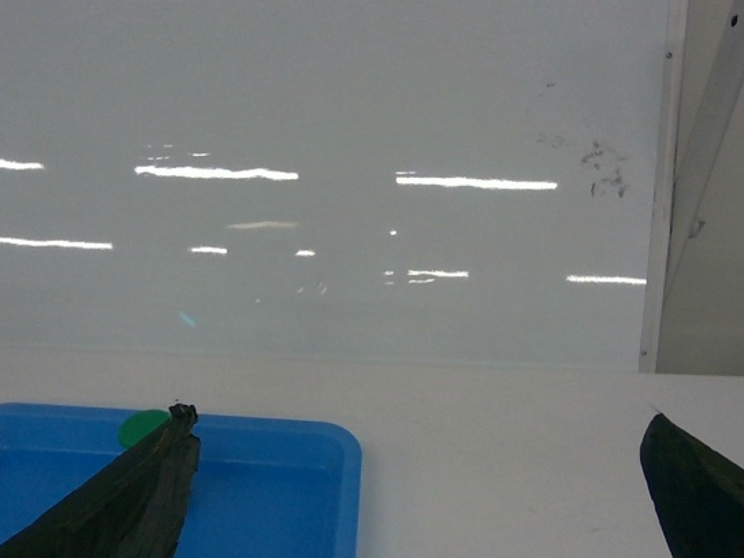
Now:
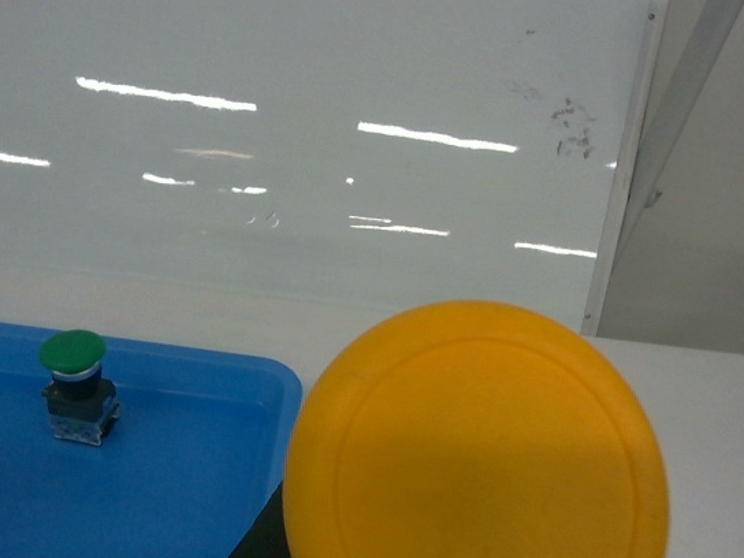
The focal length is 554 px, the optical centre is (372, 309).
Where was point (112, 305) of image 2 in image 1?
[176, 377]
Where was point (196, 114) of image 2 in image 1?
[243, 189]
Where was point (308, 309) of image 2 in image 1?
[361, 367]
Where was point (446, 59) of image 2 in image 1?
[475, 116]
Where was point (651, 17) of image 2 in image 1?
[669, 55]
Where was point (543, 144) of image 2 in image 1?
[579, 187]
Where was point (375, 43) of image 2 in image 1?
[406, 109]
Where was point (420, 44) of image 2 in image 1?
[449, 105]
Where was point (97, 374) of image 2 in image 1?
hidden
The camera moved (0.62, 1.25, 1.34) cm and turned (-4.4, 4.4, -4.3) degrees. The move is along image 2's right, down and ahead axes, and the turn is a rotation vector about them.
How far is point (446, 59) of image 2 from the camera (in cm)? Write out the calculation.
Same point in image 1: (475, 116)
Lens distortion: small
Without the rotation = (475, 116) rotated by (4.4, -4.4, 4.3) degrees = (450, 77)
Disparity in y = 77 - 59 = 18 px
Pixels from centre = 77 - 309 = -232 px
Depth = (focal length * move down - pixels from centre * move ahead) / disparity = (554 * 1.25 - (-232) * 1.34) / 18 = (692.5 - (-310.88)) / 18 = 1003.38 / 18 = 55.7 cm
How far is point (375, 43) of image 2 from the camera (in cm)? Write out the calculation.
Same point in image 1: (406, 109)
Lens distortion: small
Without the rotation = (406, 109) rotated by (4.4, -4.4, 4.3) degrees = (381, 62)
Disparity in y = 62 - 43 = 19 px
Pixels from centre = 62 - 309 = -247 px
Depth = (focal length * move down - pixels from centre * move ahead) / disparity = (554 * 1.25 - (-247) * 1.34) / 19 = (692.5 - (-330.98)) / 19 = 1023.48 / 19 = 53.9 cm
